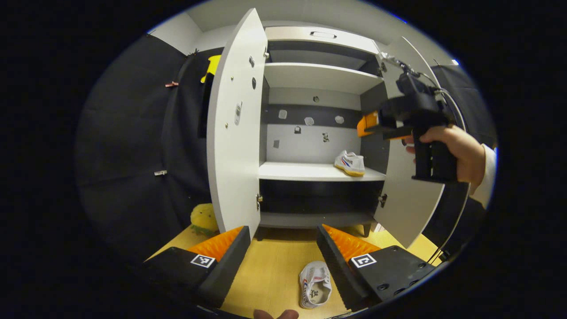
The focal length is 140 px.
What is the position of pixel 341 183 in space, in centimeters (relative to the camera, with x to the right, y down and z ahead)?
(30.3, 13.0, 68.8)

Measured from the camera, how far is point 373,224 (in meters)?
0.51

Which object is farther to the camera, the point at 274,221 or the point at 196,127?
the point at 196,127

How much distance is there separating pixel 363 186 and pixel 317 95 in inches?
22.11

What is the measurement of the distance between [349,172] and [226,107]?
0.41m

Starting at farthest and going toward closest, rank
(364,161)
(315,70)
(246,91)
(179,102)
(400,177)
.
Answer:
(179,102), (364,161), (315,70), (400,177), (246,91)

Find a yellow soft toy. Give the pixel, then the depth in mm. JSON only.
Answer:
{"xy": [202, 219], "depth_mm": 537}

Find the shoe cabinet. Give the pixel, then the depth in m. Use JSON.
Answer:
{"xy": [319, 78], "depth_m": 0.495}

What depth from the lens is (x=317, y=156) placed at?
692mm

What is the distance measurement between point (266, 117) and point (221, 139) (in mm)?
456

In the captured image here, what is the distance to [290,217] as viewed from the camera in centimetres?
50.3

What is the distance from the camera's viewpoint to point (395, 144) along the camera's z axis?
1.217 feet

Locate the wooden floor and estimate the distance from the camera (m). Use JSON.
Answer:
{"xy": [274, 265], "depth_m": 0.366}

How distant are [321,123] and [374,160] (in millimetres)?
321

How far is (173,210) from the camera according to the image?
30.12 inches

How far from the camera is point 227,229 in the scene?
0.21 m

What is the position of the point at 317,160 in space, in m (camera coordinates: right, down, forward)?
(0.171, -0.006, 0.696)

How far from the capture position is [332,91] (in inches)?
24.58

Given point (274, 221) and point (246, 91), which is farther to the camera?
point (274, 221)

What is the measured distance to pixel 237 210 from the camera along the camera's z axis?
0.886 ft
